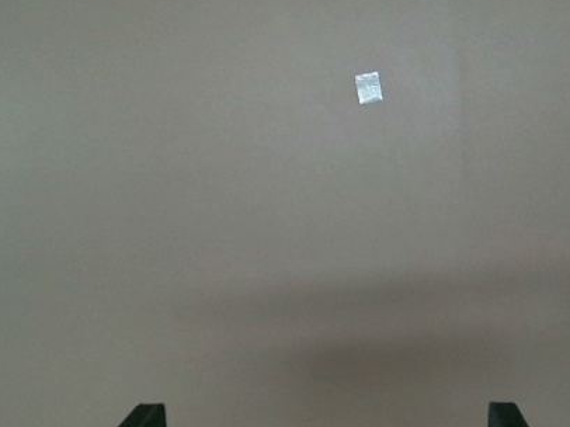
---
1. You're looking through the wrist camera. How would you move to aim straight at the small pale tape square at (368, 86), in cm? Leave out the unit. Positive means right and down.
+1.6, -15.2
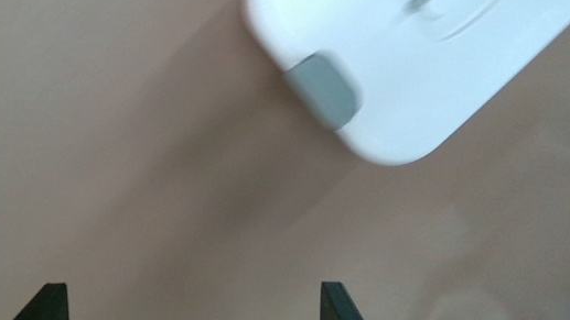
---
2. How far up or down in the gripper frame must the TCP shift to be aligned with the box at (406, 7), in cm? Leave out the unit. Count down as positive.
-14.6
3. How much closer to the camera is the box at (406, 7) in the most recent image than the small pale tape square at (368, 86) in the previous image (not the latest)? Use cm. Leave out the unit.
20.7
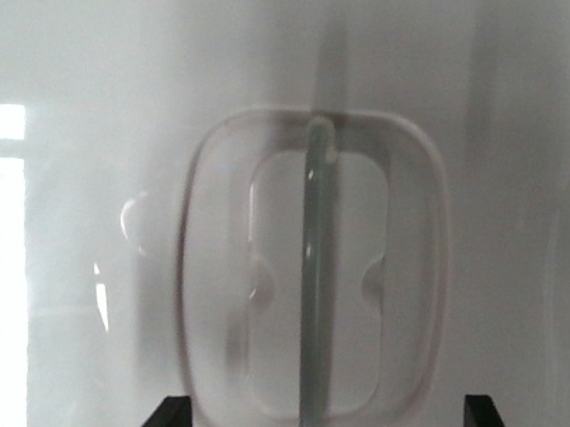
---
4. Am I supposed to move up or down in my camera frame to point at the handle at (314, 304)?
up
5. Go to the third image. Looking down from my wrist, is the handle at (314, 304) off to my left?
yes
